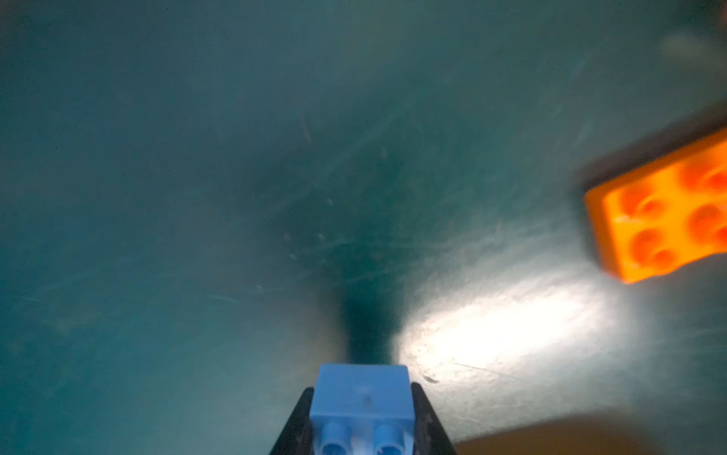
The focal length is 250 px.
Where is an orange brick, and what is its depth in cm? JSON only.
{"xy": [657, 212], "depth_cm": 8.0}
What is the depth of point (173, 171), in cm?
10.4
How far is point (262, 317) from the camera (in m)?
0.119
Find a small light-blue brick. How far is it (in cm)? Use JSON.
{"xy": [362, 408], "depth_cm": 7.6}
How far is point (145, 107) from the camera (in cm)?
9.8
